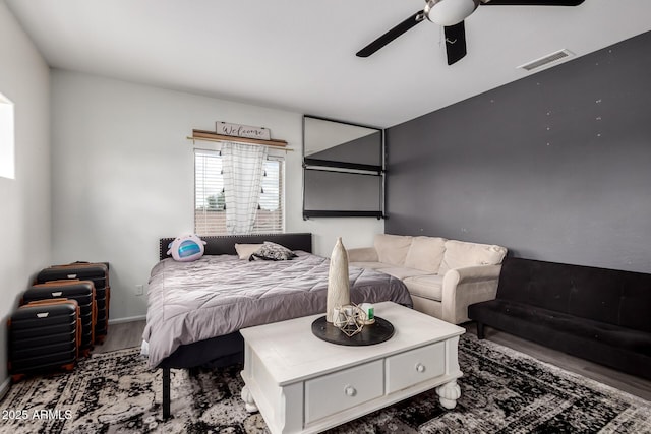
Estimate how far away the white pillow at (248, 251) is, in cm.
367.0
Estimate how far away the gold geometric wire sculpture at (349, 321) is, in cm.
181.2
